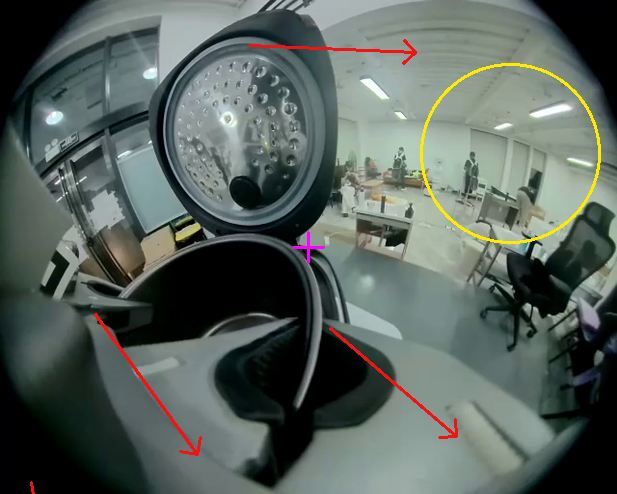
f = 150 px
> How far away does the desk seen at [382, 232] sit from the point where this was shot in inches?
The distance between the lens and the desk seen at [382, 232] is 56.8 inches.
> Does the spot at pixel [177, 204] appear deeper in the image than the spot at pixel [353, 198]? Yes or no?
No
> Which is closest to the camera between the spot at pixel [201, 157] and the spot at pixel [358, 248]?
Comparing the spot at pixel [201, 157] with the spot at pixel [358, 248], the nearer to the camera is the spot at pixel [201, 157].
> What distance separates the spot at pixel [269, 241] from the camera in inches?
The image puts the spot at pixel [269, 241] at a depth of 5.3 inches.
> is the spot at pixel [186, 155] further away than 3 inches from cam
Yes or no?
Yes
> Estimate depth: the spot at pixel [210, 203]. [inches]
Seen from the camera, the spot at pixel [210, 203] lies at a depth of 6.2 inches.
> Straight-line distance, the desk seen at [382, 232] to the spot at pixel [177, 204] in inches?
Taking depth into account, the desk seen at [382, 232] and the spot at pixel [177, 204] are 119.4 inches apart.
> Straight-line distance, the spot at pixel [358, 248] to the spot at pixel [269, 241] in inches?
The segment joining the spot at pixel [358, 248] and the spot at pixel [269, 241] has a length of 67.2 inches.
